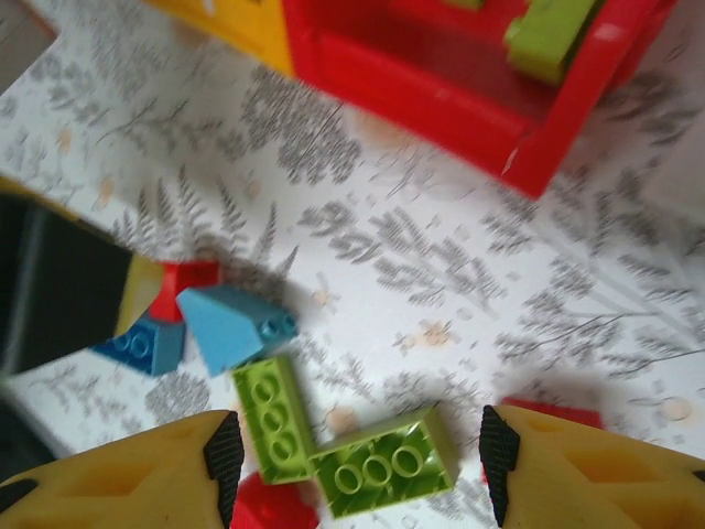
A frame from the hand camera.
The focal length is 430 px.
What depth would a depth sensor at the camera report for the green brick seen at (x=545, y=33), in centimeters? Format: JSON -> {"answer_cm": 14.8}
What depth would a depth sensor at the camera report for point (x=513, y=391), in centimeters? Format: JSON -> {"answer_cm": 18.9}
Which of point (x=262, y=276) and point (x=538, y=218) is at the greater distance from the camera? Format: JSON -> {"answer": "point (x=262, y=276)"}
